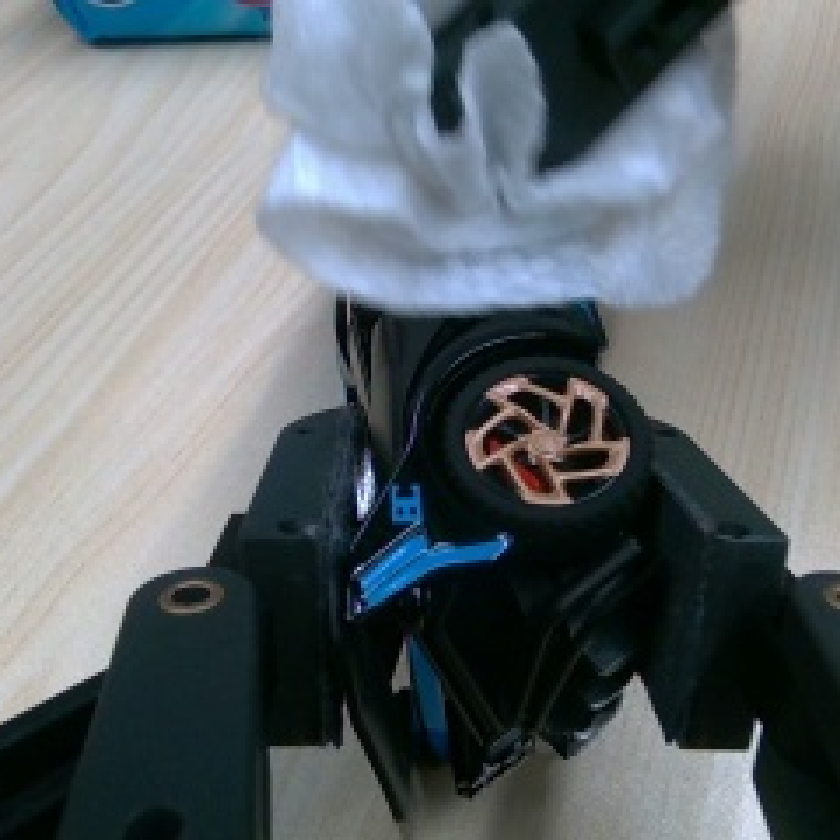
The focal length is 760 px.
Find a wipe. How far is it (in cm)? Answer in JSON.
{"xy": [418, 215], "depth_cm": 8.7}
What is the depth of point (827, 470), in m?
0.15
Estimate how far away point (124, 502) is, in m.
0.16
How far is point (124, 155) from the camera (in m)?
0.23
